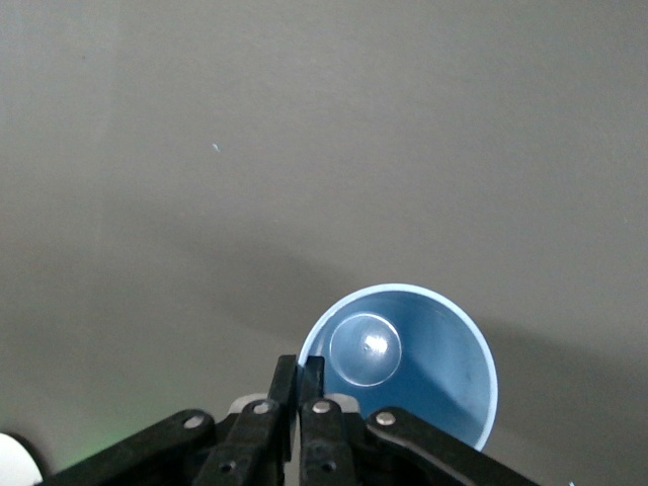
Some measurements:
1. what is distance of the cup located at 405,359 to the camera
(Unit: meters) Roughly is fine. If it isn't there, say unknown.
0.22 m
